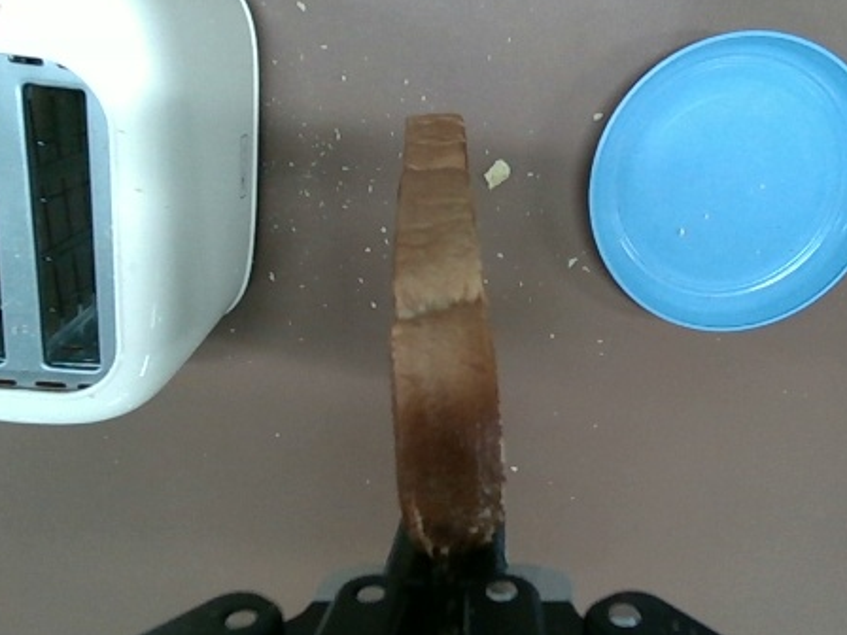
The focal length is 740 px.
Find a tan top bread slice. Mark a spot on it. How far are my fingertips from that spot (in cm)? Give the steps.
Where the fingertips would meet: pixel (453, 534), depth ≈ 16.4 cm
Tan top bread slice: pixel (445, 373), depth ≈ 13.0 cm
Ahead = object depth - fingertip depth = 13.0 - 16.4 = -3.4 cm
Right of the fingertips ≈ 0.1 cm
Down from the fingertips ≈ -4.2 cm
Total distance = √(ahead² + right² + down²) = √((-3.4)² + 0.1² + (-4.2)²) = 5.4 cm
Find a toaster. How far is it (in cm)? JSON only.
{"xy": [74, 65], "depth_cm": 29.1}
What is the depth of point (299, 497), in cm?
54.7
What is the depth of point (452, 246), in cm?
15.5
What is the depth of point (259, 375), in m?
0.515
